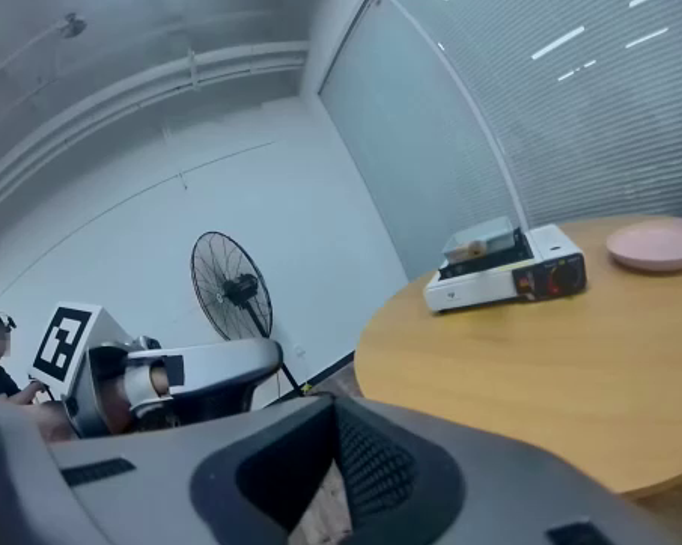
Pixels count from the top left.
Question: What's the distance from my viewpoint to the surface at (279, 232)?
Options: 0.4 m | 3.9 m | 0.9 m | 1.8 m
Answer: 1.8 m

Question: Could you figure out which of the stove @ (506, 274) and the surface at (375, 200) is farther away?
Options: the stove @ (506, 274) | the surface at (375, 200)
Answer: the surface at (375, 200)

Question: From where this photo was taken, how far away is the surface at (327, 271)?
Options: 4.1 m | 8.9 m | 19.1 m | 1.9 m
Answer: 1.9 m

Question: How far does the camera sit from the surface at (401, 211)?
Options: 1.1 m | 1.7 m
Answer: 1.7 m

Question: quick check: the surface at (345, 312) or the surface at (380, 167) closer to cam?
Options: the surface at (380, 167) | the surface at (345, 312)
Answer: the surface at (380, 167)

Question: Along the viewing direction, how far away is the surface at (255, 246)?
Options: 3.7 m | 1.8 m
Answer: 1.8 m

Question: Calculate the distance from the surface at (327, 271) to the stove @ (506, 274).
Options: 1.6 m | 0.7 m
Answer: 1.6 m

